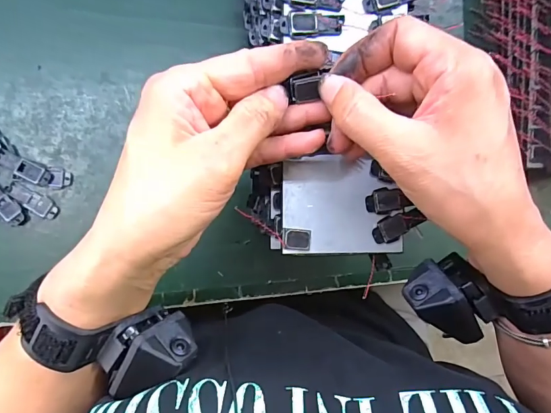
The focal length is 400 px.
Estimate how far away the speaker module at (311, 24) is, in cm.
24.6
